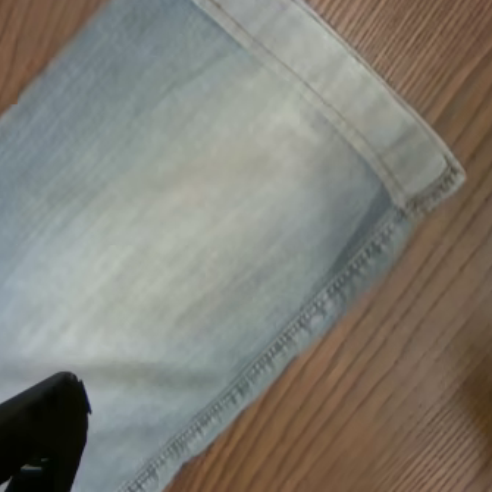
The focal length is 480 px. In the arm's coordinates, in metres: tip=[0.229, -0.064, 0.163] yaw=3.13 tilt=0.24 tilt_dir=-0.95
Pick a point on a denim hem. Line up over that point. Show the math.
Denim hem: at (376, 254)
Where the gripper would land: (343, 217)
Gap right in the picture ~ 0.019 m
Gap up in the picture ~ -0.020 m
Picture right, in the arm's axes = (cos(yaw), sin(yaw)) = (cos(3.13), sin(3.13)) = (-1.000, 0.012)
Picture up, in the arm's axes = (-sin(yaw), cos(yaw)) = (-0.012, -1.000)
Move = gap right * picture right + gap up * picture up = 0.019 * (-1.000, 0.012) + (-0.020) * (-0.012, -1.000) = (-0.019, 0.020) m
New position = tip + move = (0.229, -0.064) + (-0.019, 0.020) = (0.210, -0.044) m
Distance to move = sqrt((-0.019)**2 + 0.020**2) = 0.028 m
Lined up before moving (within 0.02 m)? 0.028 >= 0.02, so no
